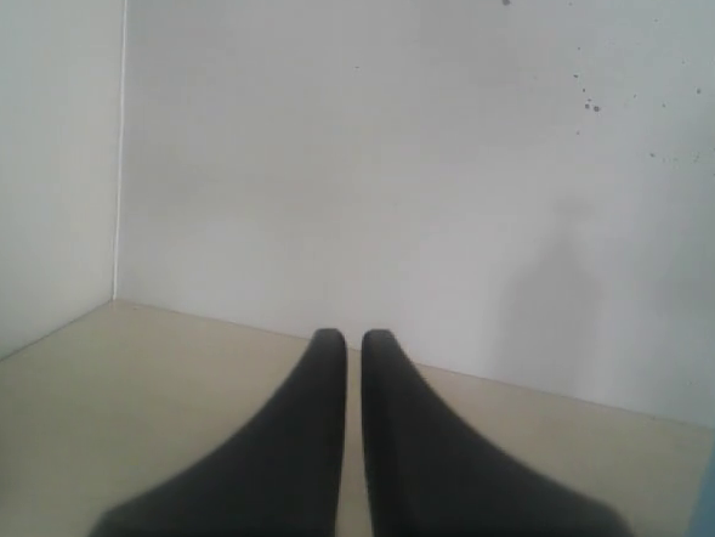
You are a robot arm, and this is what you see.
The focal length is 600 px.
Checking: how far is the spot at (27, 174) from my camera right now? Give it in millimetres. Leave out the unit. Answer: 587
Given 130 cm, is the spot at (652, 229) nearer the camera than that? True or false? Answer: true
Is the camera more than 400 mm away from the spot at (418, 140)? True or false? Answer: true
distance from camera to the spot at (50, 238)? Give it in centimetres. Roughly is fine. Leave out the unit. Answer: 64
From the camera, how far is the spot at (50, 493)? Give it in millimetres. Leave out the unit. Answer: 441
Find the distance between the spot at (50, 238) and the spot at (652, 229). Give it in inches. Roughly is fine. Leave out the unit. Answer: 25
